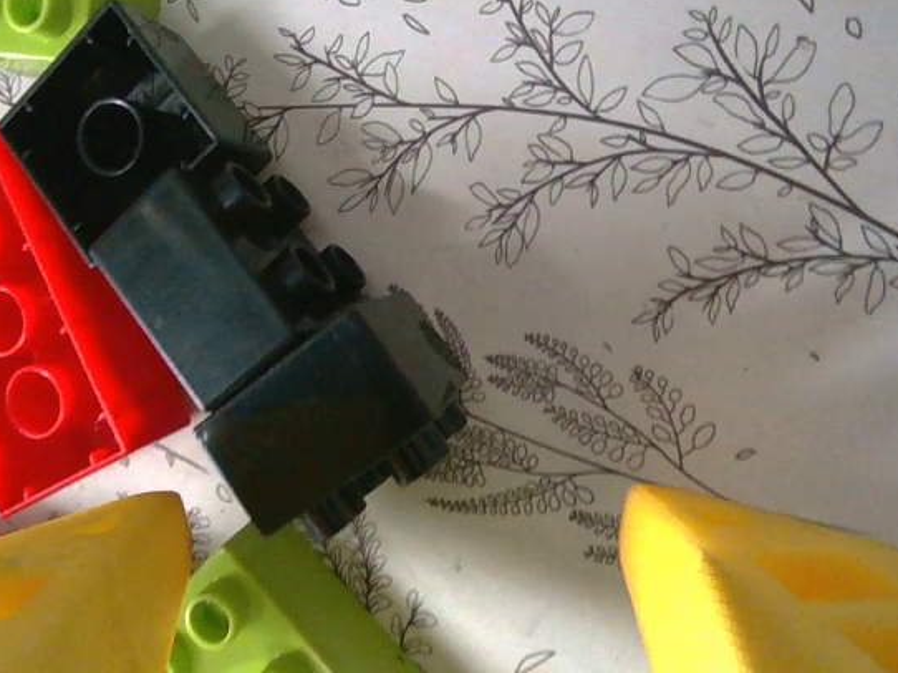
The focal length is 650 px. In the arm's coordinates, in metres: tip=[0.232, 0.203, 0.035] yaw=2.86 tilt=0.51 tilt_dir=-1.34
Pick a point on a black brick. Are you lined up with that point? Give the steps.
Black brick: at (277, 358)
Going straight down, the gripper lands at: (439, 472)
Offset right in the picture ≈ -0.016 m
Offset up in the picture ≈ 0.024 m
Picture right, in the arm's axes = (cos(yaw), sin(yaw)) = (cos(2.86), sin(2.86)) = (-0.961, 0.278)
Picture up, in the arm's axes = (-sin(yaw), cos(yaw)) = (-0.278, -0.961)
Move = offset right × picture right + offset up × picture up = -0.016 × (-0.961, 0.278) + 0.024 × (-0.278, -0.961) = (0.009, -0.028) m
Goal = tip + move = (0.232, 0.203) + (0.009, -0.028) = (0.241, 0.175) m
Distance to move = √(0.009² + (-0.028)²) = 0.029 m
Lined up (within 0.02 m)? 0.029 ≥ 0.02, so no
